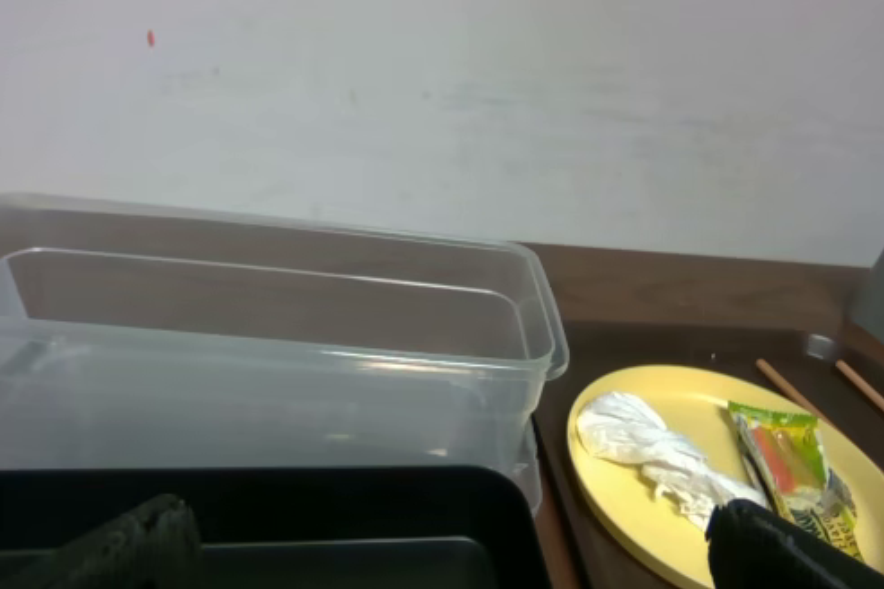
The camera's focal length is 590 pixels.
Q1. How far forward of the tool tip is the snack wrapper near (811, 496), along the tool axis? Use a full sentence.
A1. Projected onto the approach axis, the distance from the fingertips to the snack wrapper near (811, 496) comes to 18.0 centimeters.

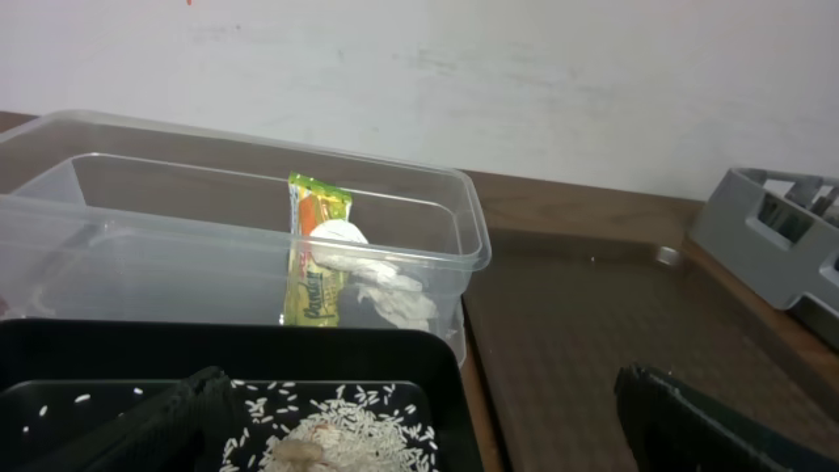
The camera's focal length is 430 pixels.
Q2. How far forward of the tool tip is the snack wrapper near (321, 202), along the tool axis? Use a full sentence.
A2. Projected onto the approach axis, the distance from the fingertips to the snack wrapper near (321, 202) comes to 24.9 centimeters.

